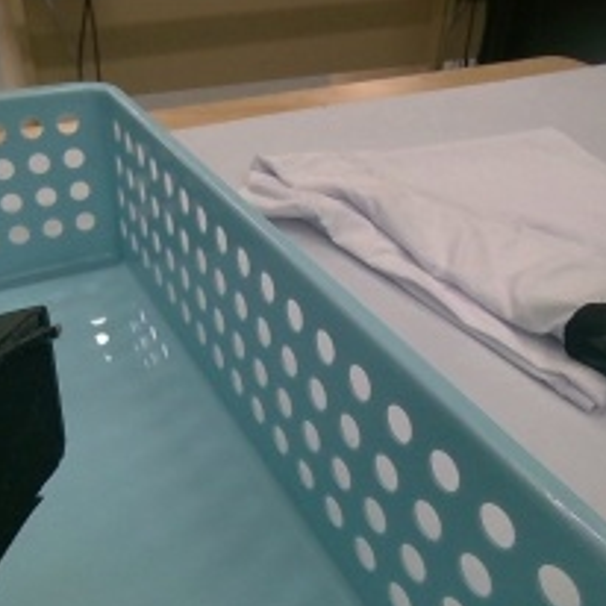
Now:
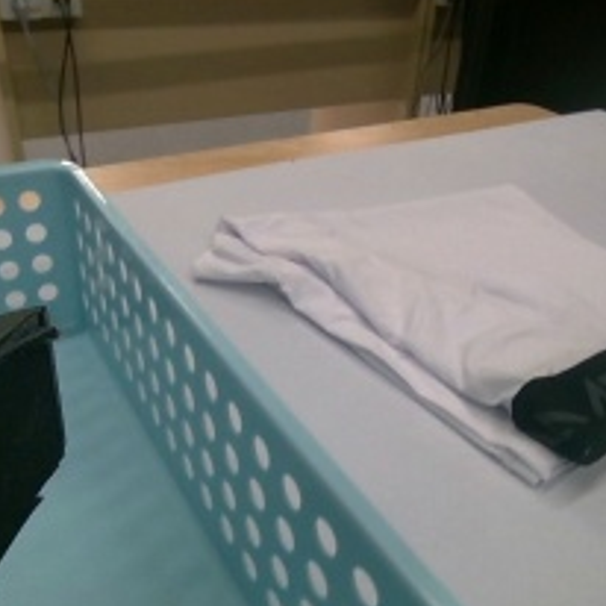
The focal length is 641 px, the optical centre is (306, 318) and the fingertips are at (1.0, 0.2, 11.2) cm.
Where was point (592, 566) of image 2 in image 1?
out of view
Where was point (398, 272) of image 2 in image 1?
[439, 208]
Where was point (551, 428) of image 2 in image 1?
out of view
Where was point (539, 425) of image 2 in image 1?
[595, 348]
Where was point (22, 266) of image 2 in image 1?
[59, 192]
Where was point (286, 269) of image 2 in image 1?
[325, 204]
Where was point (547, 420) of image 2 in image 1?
[603, 343]
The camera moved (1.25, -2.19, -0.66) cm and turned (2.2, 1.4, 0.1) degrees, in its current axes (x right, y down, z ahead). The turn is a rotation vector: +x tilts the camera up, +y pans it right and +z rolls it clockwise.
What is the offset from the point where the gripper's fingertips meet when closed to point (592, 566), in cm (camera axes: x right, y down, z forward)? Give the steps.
Same point in image 1: out of view, so can't triangulate
Depth by eye: about 22.7 cm
Right of the camera = (x - centre x) * depth / focal length = (592 - 306) * 22.7 / 641 = 10.1 cm
Down from the camera = (y - centre y) * depth / focal length = (566 - 318) * 22.7 / 641 = 8.8 cm
From the fingertips = (right, down, depth) - fingertips = (10.1, 8.8, 22.7) - (1.0, 0.2, 11.2) = (9.1, 8.6, 11.5) cm
If I closed now, would that point be between the fingertips? no
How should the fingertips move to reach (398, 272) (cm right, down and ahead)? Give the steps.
Same point in image 1: (439, 208)
Lens distortion: small
Corrected for the turn = (439, 208) rotated by (-2.2, -1.4, -0.1) degrees = (422, 233)
Shift in y = 233 - 272 = -39 px
Pixels from centre = 233 - 318 = -85 px
Depth = (focal length * move down - pixels from centre * move ahead) / shift = (641 * (-2.19) - (-85) * (-0.66)) / (-39) = (-1403.79 - 56.1) / (-39) = -1459.89 / (-39) = 37.4 cm
Right of the camera = (x - centre x) * depth / focal length = (398 - 306) * 37.4 / 641 = 5.4 cm
Down from the camera = (y - centre y) * depth / focal length = (272 - 318) * 37.4 / 641 = -2.7 cm
From the fingertips = (right, down, depth) - fingertips = (5.4, -2.7, 37.4) - (1.0, 0.2, 11.2) = (4.4, -2.9, 26.2) cm
If I closed now, would that point be between the fingertips? no
